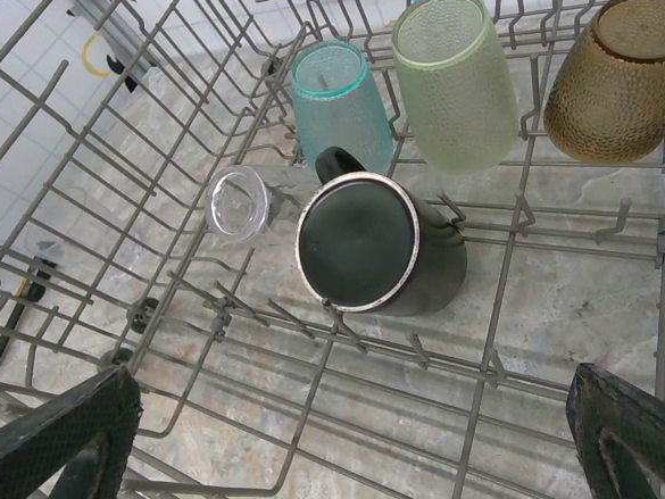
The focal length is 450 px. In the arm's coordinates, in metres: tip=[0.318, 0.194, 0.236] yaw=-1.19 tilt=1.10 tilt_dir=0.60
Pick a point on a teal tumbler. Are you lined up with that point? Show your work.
Teal tumbler: pixel (340, 100)
Where the gripper would land if it went straight down: (501, 480)
Offset right in the image ≈ -0.045 m
Offset up in the image ≈ 0.215 m
Image right, in the arm's axes = (cos(yaw), sin(yaw)) = (cos(-1.19), sin(-1.19)) = (0.372, -0.928)
Image up, in the arm's axes = (-sin(yaw), cos(yaw)) = (0.928, 0.372)
Move = offset right × image right + offset up × image up = -0.045 × (0.372, -0.928) + 0.215 × (0.928, 0.372) = (0.183, 0.122) m
New position = tip + move = (0.318, 0.194) + (0.183, 0.122) = (0.501, 0.316) m
Distance to move = √(0.183² + 0.122²) = 0.220 m
Lined up (within 0.02 m)? 0.220 ≥ 0.02, so no
